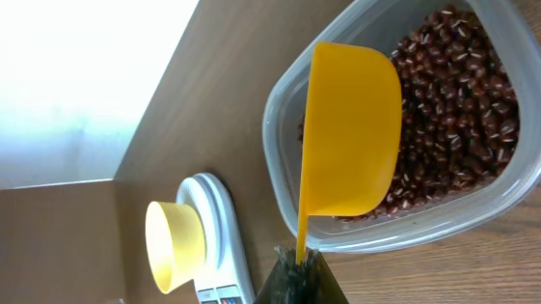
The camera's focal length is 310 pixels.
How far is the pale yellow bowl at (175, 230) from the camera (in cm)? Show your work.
Actual size: about 10.2 cm
Edges: (175, 204), (175, 288)
Size in the image = 288 - 204 = 84 px
Distance from the camera = focal length * actual size / size in the image = 310 * 10.2 / 84 = 37.6 cm
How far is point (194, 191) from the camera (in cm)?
42.4
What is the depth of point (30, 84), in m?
0.565
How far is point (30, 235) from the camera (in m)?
0.942
